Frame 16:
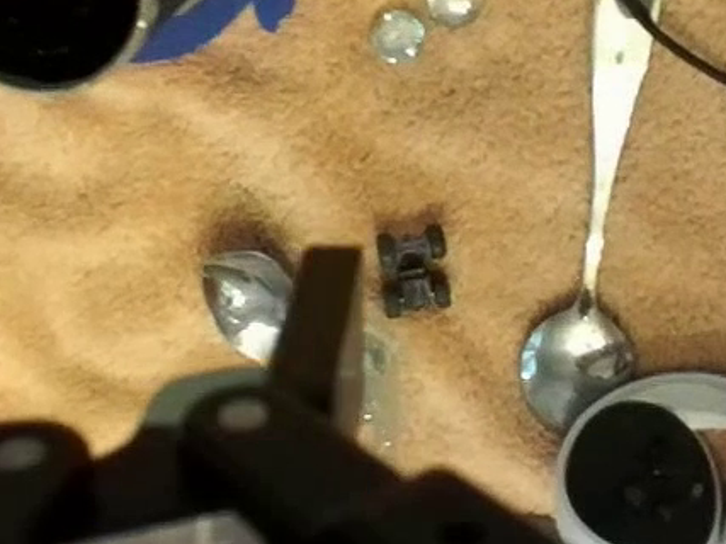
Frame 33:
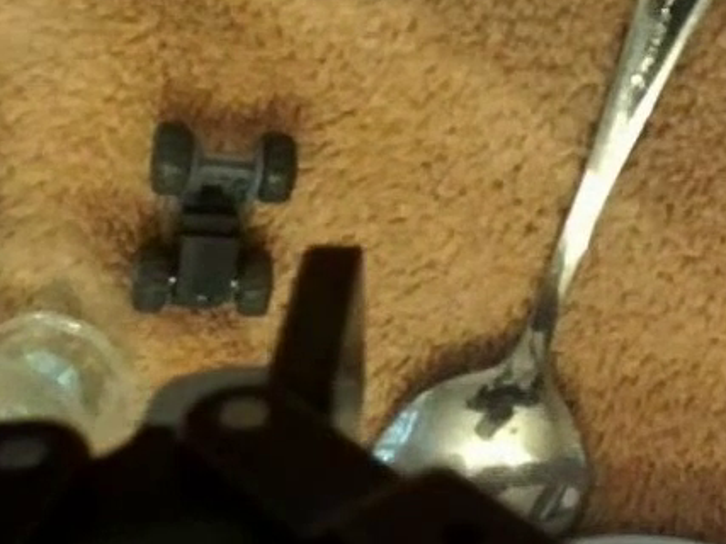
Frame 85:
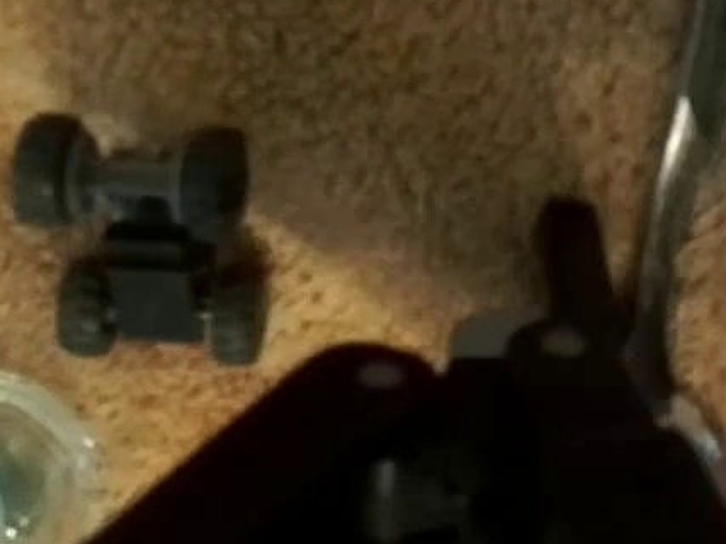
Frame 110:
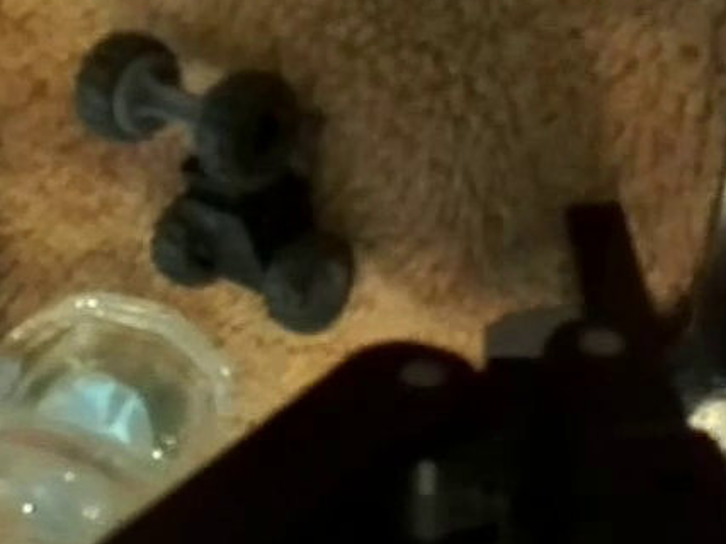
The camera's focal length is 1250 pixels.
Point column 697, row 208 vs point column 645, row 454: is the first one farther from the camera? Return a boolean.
True

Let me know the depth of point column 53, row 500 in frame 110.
5.9 in

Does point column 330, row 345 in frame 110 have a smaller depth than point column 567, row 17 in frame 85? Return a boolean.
False

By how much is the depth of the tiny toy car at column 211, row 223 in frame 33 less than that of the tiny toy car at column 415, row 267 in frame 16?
9.1 in

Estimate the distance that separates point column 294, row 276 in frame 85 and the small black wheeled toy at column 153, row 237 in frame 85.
0.8 in

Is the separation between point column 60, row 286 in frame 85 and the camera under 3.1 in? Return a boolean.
False

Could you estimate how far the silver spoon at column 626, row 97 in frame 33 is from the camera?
8.8 in

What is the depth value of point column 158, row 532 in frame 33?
4.6 in

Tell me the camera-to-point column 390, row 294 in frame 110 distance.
6.8 in

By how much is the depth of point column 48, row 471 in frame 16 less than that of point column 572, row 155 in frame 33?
4.8 in

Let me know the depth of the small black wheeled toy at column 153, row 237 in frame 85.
6.2 in

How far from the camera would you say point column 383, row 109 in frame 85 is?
6.1 in

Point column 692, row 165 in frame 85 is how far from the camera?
6.1 in

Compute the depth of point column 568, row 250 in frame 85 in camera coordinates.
5.9 in

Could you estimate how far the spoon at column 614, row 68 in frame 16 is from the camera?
16.4 in

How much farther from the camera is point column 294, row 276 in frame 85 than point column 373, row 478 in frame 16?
2.5 in

